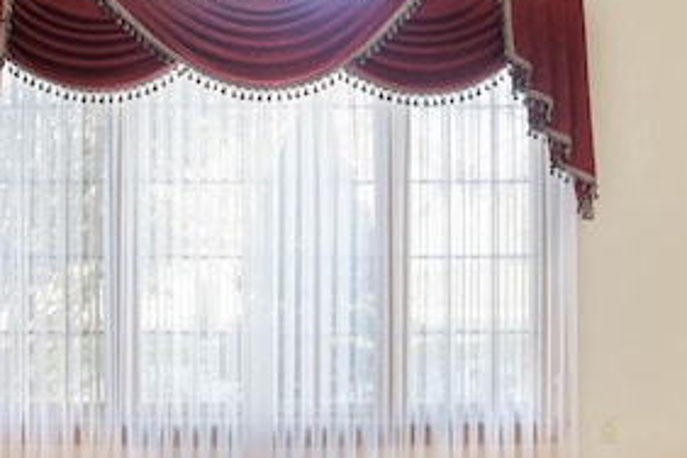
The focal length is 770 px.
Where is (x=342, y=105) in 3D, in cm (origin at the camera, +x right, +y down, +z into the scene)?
(-2, -50, 318)

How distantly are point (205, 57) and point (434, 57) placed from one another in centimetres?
91

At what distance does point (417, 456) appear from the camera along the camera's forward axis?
3170 millimetres

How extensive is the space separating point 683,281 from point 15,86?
2.90 meters

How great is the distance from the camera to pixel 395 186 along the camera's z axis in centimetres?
320

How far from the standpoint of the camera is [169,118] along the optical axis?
3.11 metres

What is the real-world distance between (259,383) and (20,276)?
1.07 meters

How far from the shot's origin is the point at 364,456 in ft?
10.3

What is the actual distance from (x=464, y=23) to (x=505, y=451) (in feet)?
5.73

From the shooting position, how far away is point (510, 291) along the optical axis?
10.7ft

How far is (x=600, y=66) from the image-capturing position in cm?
338

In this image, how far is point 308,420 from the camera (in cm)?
313

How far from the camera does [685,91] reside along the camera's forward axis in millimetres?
3426

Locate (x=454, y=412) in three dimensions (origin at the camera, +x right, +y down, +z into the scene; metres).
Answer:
(0.44, 0.75, 3.19)

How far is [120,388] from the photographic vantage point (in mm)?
3065

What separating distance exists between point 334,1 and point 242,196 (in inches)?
33.9

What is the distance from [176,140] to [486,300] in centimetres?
143

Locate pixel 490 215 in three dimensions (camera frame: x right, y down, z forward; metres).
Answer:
(0.59, -0.05, 3.24)
